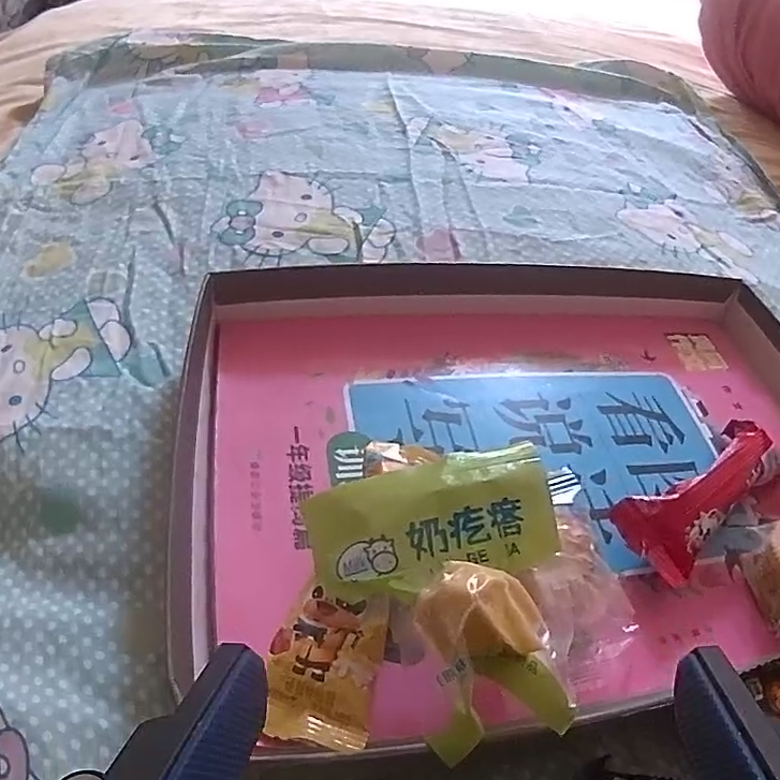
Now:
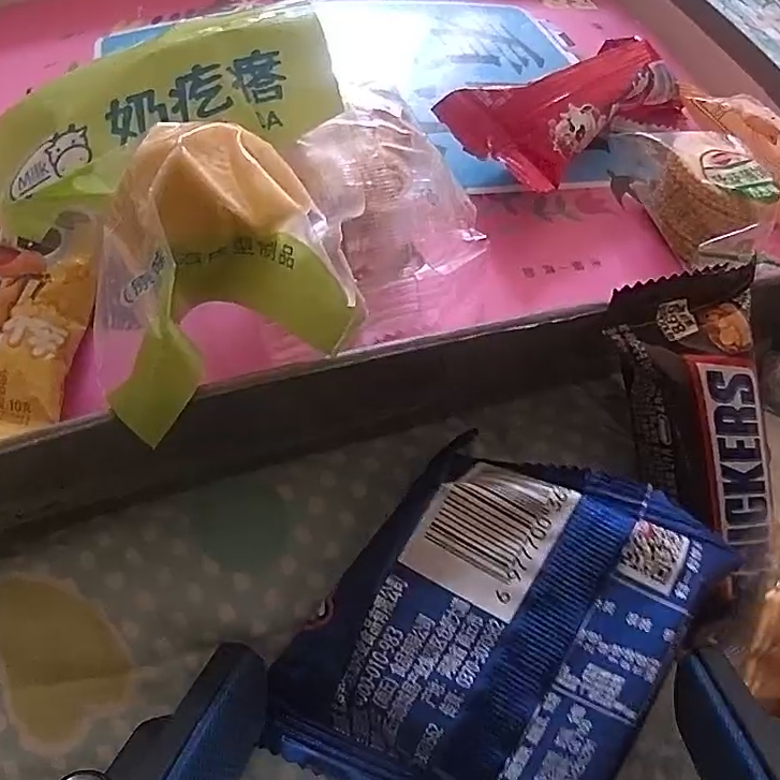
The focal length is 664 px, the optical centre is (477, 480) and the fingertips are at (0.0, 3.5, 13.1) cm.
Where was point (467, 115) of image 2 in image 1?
[631, 520]
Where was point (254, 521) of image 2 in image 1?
out of view
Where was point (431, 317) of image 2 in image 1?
[600, 681]
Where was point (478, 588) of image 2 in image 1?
out of view
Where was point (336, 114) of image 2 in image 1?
[556, 549]
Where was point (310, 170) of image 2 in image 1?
[539, 592]
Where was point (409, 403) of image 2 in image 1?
[580, 736]
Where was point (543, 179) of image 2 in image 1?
[679, 576]
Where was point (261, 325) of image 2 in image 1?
[503, 693]
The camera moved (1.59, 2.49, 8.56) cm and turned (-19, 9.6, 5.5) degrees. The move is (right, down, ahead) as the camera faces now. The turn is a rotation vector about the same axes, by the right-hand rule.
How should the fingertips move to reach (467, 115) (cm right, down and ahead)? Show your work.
Match in image 1: (631, 520)
Lens distortion: too large to triangulate
Estimated depth ≈ 15.2 cm
Right of the camera ≈ -0.3 cm
Down from the camera ≈ -9.4 cm
From the fingertips = (right, down, depth) − fingertips = (-0.3, -9.4, 15.2) − (0.0, 3.5, 13.1) = (-0.3, -12.9, 2.1) cm
Is that point where the fingertips would close? no
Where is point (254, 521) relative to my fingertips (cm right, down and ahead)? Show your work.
Match in image 1: out of view, so can't triangulate
Estimated depth ≈ 11.9 cm
Right of the camera ≈ -4.2 cm
Down from the camera ≈ 0.8 cm
From the fingertips = (right, down, depth) − fingertips = (-4.2, 0.8, 11.9) − (0.0, 3.5, 13.1) = (-4.2, -2.7, -1.2) cm
Is that point where the fingertips would close? no
